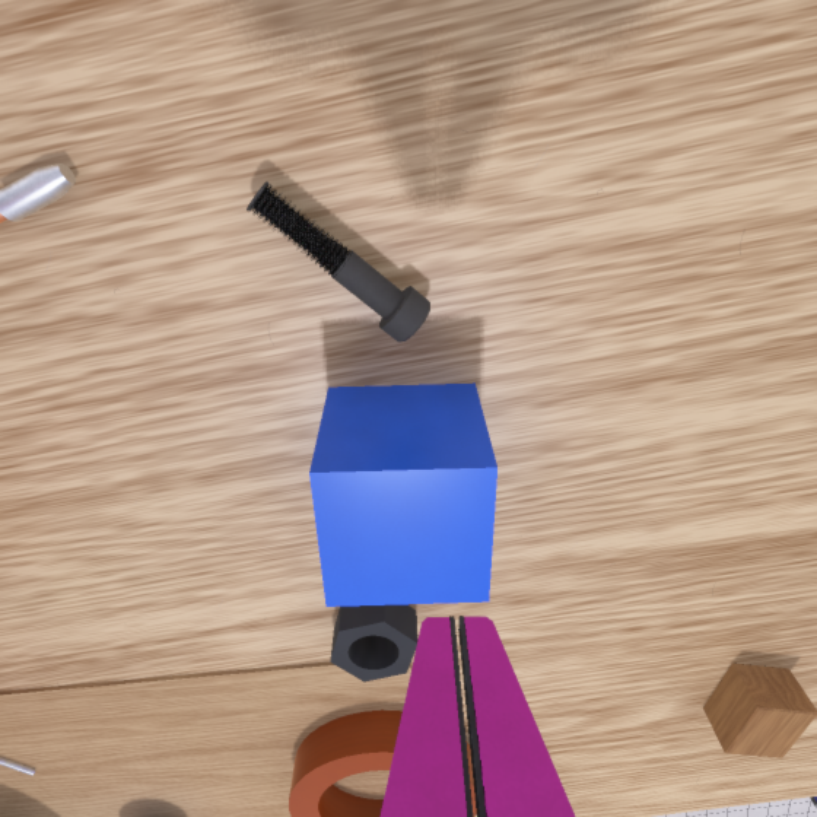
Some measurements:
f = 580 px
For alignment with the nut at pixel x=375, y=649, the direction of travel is left.
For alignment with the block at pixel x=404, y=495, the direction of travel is left.
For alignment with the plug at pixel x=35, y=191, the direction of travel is left.
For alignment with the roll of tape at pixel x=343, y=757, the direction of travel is left.
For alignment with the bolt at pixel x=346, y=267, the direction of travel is left.
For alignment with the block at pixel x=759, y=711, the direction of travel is right.
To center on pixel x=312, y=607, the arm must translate left.
